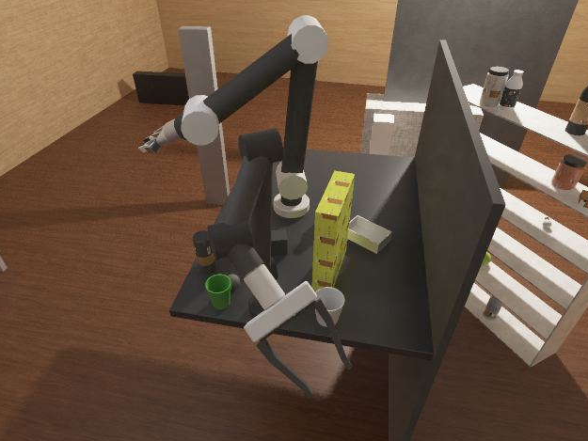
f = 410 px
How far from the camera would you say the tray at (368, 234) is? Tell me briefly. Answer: About 136.5 centimetres from the camera.
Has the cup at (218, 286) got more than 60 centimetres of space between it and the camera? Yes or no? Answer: yes
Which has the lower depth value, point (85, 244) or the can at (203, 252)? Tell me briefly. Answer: Going with the can at (203, 252).
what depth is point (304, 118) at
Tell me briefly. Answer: It's about 123.2 centimetres away.
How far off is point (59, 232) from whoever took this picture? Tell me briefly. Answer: It's 251.3 centimetres away.
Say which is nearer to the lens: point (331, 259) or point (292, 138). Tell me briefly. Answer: Point (331, 259).
